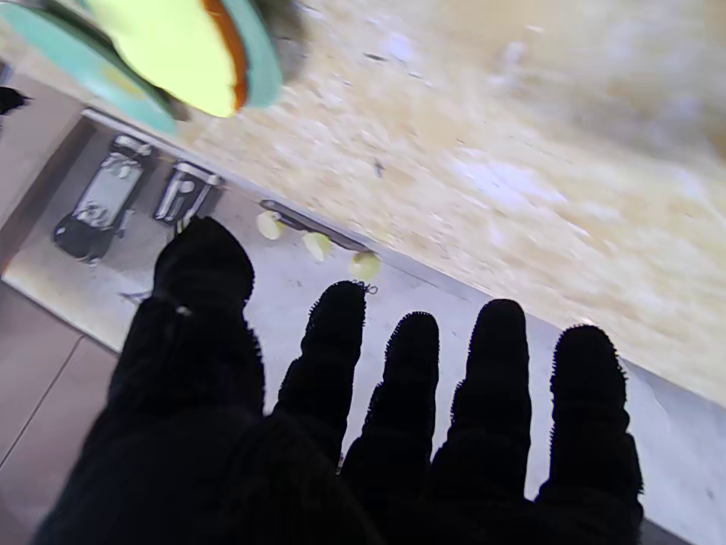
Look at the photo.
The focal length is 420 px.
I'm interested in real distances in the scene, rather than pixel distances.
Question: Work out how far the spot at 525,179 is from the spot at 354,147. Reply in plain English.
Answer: The distance is about 13.1 cm.

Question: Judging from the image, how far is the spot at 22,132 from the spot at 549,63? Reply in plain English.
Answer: Approximately 87.0 cm.

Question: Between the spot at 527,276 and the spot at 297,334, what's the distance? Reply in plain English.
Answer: 33.4 cm or so.

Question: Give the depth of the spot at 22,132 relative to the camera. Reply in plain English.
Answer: The spot at 22,132 sits about 70.3 cm away.

